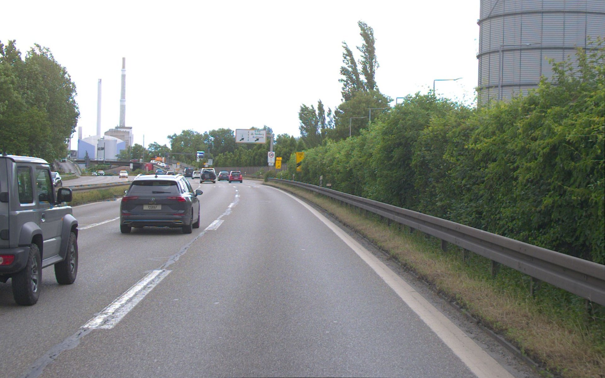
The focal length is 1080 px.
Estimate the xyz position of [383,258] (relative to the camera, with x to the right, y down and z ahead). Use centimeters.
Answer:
(150, 132, 1963)

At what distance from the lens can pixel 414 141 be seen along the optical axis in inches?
1024

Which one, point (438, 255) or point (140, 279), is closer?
point (140, 279)

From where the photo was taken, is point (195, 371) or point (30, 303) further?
point (30, 303)

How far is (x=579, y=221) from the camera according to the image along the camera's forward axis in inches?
458

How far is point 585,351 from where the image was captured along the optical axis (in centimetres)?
830

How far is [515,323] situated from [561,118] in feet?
9.85

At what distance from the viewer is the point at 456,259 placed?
1605cm

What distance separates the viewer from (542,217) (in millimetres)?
12841

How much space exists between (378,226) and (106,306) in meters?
14.8

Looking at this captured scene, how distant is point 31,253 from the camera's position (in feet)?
38.1

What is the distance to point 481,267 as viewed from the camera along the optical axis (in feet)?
47.1

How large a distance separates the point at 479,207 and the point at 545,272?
7553 mm

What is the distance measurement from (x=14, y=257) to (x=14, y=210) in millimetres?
581

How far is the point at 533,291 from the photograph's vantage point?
11170 mm

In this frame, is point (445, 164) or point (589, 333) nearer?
point (589, 333)

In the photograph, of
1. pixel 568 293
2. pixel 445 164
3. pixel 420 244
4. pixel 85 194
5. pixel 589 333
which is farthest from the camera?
pixel 85 194

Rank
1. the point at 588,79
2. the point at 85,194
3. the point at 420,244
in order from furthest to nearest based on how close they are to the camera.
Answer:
the point at 85,194, the point at 420,244, the point at 588,79

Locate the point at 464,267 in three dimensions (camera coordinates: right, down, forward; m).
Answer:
(2.29, 1.13, 15.04)

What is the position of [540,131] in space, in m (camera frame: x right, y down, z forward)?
(2.93, -0.65, 13.21)

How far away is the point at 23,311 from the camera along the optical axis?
11101 mm

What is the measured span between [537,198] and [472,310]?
2298mm

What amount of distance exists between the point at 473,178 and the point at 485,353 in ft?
31.3
